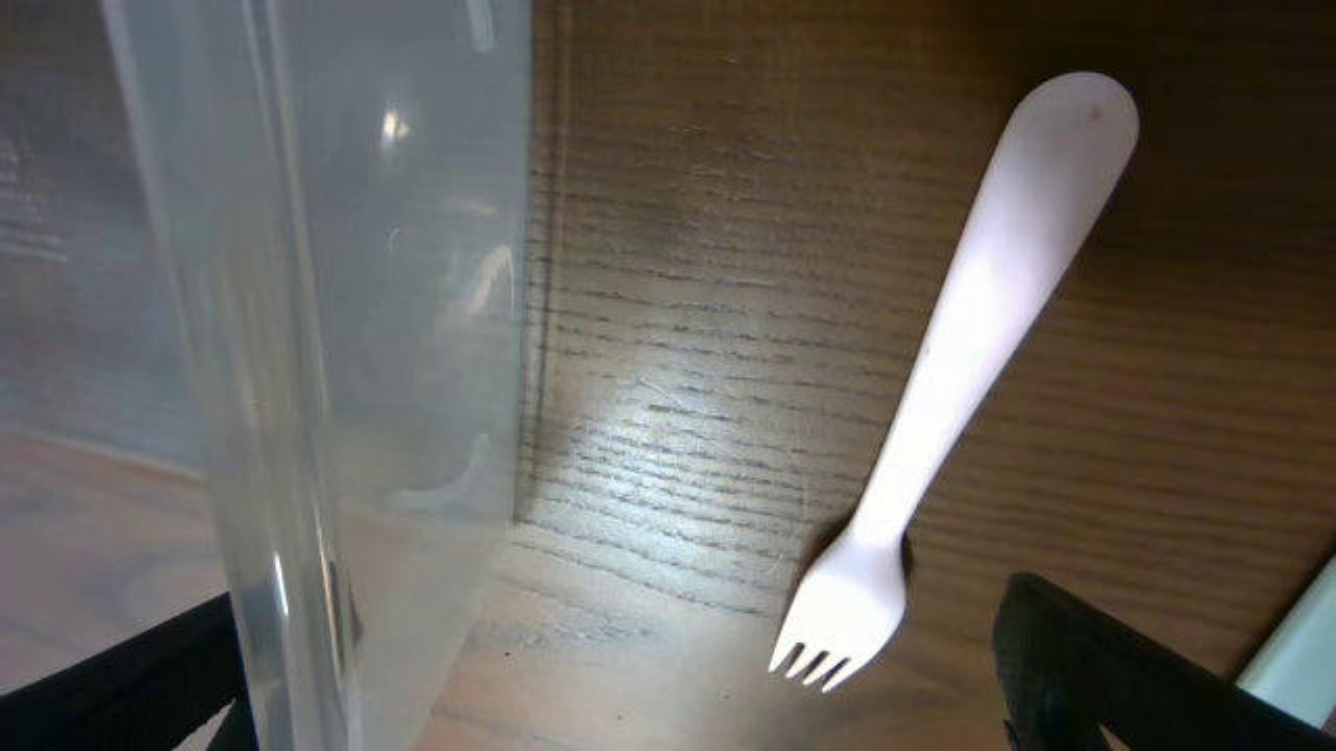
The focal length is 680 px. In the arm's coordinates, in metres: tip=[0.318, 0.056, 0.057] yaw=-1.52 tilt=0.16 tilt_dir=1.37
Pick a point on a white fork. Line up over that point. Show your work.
White fork: pixel (1069, 136)
Spot straight below the gripper: (709, 409)
Error right in the image ≈ 0.062 m
Error up in the image ≈ 0.063 m
Image right, in the arm's axes = (cos(yaw), sin(yaw)) = (cos(-1.52), sin(-1.52)) = (0.051, -0.999)
Image up, in the arm's axes = (-sin(yaw), cos(yaw)) = (0.999, 0.051)
Move = error right · image right + error up · image up = 0.062 · (0.051, -0.999) + 0.063 · (0.999, 0.051) = (0.066, -0.059) m
New position = tip + move = (0.318, 0.056) + (0.066, -0.059) = (0.384, -0.003) m
Distance to move = √(0.066² + (-0.059)²) = 0.089 m
Lined up to begin with (within 0.02 m)? 0.089 ≥ 0.02, so no
